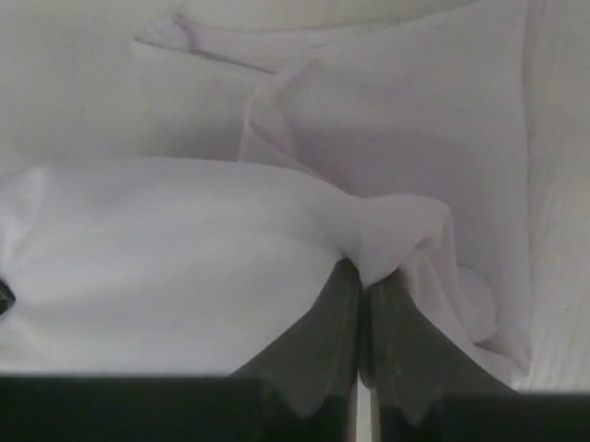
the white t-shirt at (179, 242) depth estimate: 20.0 cm.
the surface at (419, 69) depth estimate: 26.2 cm.
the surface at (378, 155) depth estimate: 27.4 cm.
